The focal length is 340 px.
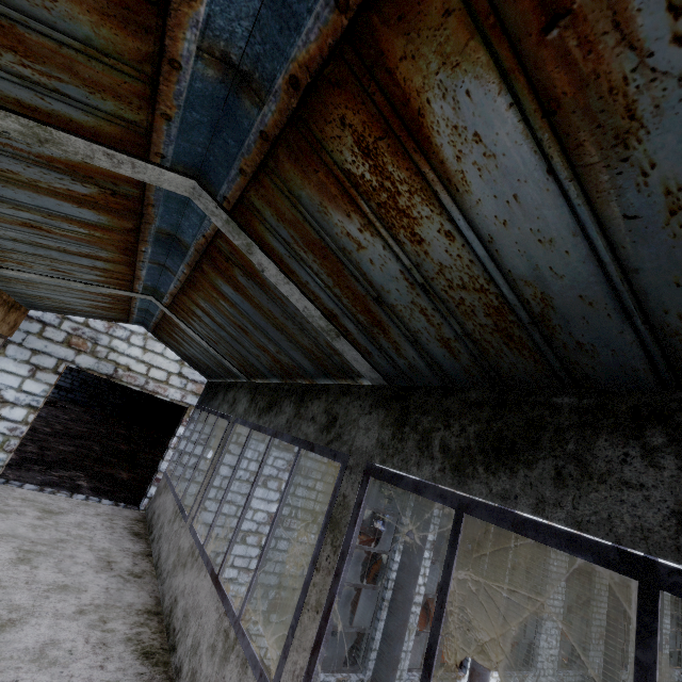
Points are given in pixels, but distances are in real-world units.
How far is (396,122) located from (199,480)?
8.25m

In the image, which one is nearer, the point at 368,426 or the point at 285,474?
the point at 368,426

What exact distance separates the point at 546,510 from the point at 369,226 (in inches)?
54.0

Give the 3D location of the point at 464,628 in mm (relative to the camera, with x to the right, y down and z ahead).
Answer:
(4554, 10626, 12617)

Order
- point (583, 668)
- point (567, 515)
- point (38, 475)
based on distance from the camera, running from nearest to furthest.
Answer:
point (567, 515) < point (38, 475) < point (583, 668)

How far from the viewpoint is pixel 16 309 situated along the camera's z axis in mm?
5707

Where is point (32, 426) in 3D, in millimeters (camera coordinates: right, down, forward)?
(-9944, 2765, 10992)

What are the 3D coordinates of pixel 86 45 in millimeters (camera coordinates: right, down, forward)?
(-888, -1033, 1191)

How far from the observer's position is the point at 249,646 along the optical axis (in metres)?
2.47

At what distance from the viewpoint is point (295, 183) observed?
1515 millimetres

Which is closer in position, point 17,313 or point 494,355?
point 494,355

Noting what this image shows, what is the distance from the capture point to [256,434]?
8.38 meters

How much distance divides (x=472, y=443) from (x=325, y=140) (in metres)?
1.55

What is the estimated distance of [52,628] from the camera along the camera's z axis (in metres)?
3.21

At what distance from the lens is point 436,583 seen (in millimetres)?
26969

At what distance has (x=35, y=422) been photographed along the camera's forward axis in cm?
1180

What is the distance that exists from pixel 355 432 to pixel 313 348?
2.48 ft

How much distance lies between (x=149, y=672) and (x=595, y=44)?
4.90 metres

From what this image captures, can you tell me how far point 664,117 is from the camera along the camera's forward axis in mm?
740

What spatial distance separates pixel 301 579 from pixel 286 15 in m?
10.4

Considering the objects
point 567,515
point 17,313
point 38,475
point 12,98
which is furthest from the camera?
point 38,475

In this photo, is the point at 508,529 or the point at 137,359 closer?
the point at 508,529

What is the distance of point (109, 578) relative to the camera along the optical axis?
170 inches
